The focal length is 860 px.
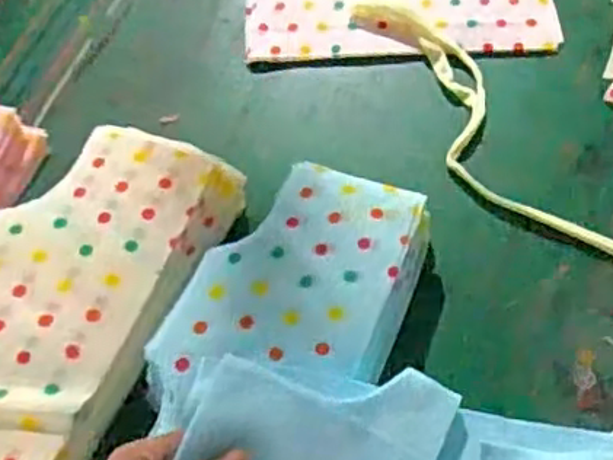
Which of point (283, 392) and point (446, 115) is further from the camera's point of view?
point (446, 115)

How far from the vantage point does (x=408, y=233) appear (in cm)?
64.5

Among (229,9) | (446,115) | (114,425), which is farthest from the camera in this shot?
(229,9)

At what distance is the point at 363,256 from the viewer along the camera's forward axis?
2.093 feet

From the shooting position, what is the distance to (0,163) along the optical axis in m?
0.755

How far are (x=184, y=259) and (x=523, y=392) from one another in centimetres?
26.8

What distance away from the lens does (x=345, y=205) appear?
0.660m

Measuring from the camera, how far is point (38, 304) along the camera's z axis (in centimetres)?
63.7

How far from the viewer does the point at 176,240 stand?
25.87 inches

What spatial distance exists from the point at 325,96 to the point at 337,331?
258 mm

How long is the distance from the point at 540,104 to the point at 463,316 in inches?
8.48

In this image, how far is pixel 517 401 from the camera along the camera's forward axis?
0.626 meters

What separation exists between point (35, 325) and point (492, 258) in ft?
1.103

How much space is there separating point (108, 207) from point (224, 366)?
17.8 centimetres

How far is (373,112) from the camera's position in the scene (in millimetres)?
767

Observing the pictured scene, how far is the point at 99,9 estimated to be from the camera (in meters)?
0.872

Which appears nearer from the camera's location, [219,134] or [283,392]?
[283,392]

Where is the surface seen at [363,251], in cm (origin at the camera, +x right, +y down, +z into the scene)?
(4.2, 1.6, 64.0)

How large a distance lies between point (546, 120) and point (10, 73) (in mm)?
499

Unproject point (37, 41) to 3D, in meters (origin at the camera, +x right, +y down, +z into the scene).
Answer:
(-0.257, -0.183, 0.870)

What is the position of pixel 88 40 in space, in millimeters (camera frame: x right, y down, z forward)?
(-206, -182, 855)

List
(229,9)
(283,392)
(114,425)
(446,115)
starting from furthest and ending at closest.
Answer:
1. (229,9)
2. (446,115)
3. (114,425)
4. (283,392)
